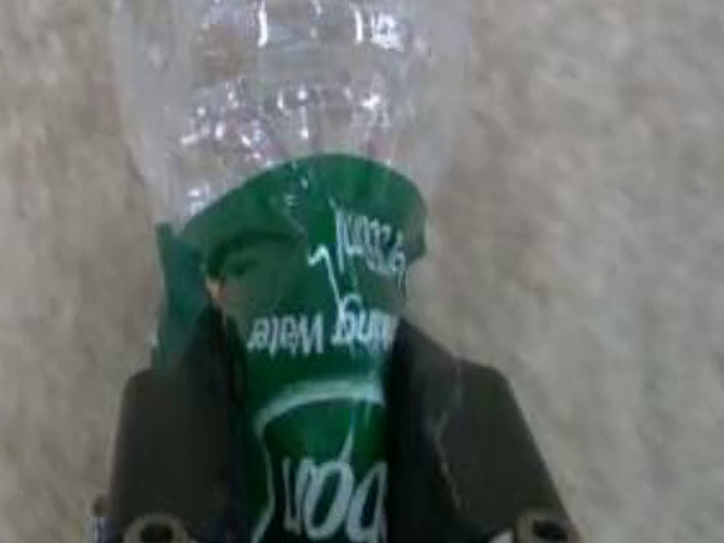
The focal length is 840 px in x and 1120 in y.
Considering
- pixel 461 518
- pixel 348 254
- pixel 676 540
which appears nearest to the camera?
pixel 461 518

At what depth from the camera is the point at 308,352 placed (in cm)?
11.1

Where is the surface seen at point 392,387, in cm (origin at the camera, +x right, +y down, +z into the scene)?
(0.4, 1.2, 11.7)

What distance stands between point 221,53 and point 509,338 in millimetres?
65

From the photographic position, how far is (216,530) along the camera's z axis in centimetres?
8.7

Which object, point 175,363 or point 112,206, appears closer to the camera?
point 175,363

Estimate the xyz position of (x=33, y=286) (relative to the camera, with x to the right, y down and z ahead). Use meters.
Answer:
(-0.066, 0.002, 0.160)

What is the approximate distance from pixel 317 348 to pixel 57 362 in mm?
73

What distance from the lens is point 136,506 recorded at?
89 millimetres

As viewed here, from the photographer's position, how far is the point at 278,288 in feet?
0.369

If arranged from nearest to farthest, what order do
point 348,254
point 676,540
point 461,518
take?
1. point 461,518
2. point 348,254
3. point 676,540

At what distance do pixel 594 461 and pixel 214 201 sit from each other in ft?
0.252

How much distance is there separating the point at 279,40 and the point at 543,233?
58mm

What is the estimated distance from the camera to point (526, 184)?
15.6 cm

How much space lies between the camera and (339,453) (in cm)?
11.0

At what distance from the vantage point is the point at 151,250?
159 millimetres

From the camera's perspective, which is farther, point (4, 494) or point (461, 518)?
point (4, 494)

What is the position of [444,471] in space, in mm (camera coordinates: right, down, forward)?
(9, 17, 98)

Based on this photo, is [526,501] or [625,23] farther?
[625,23]

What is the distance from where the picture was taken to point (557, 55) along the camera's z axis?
0.158 m

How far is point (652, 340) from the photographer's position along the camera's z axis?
0.503 feet

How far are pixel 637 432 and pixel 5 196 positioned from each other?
0.405 feet
